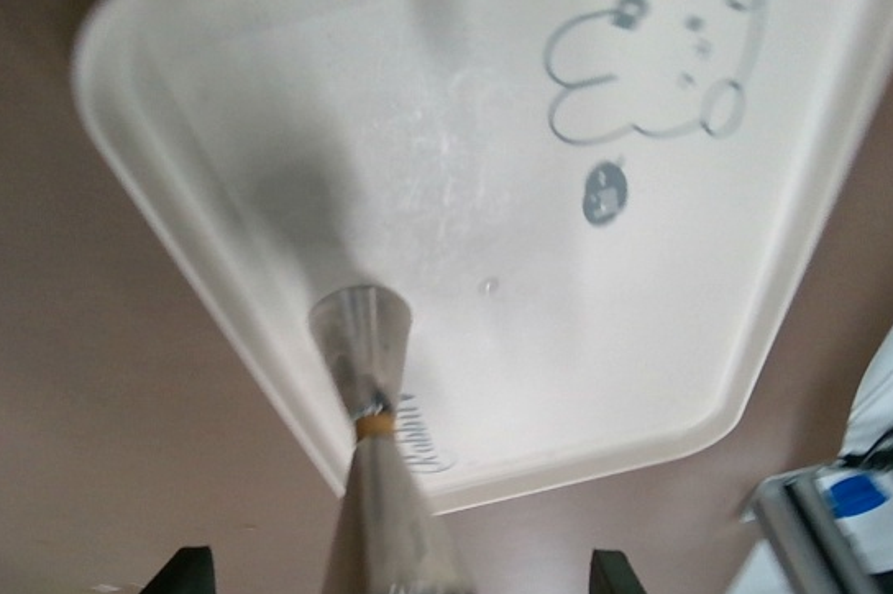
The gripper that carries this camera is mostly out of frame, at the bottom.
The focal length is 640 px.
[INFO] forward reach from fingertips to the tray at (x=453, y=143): 4 cm
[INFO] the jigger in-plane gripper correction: left 1 cm, up 2 cm
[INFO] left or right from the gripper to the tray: right
